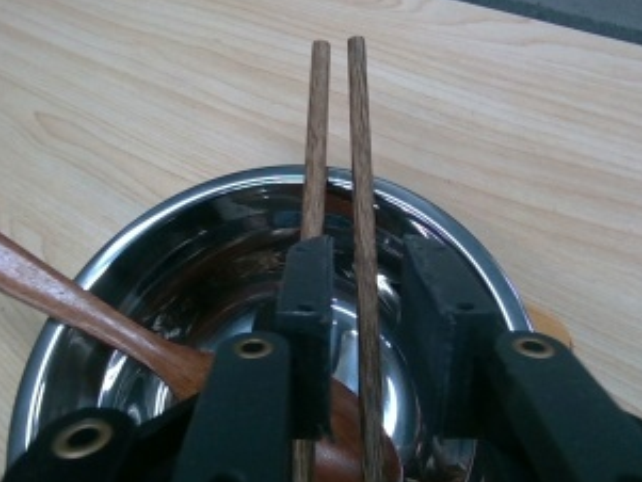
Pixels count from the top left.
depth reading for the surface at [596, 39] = 24.1 centimeters
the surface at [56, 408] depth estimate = 12.2 centimeters
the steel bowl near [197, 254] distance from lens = 15.6 centimeters
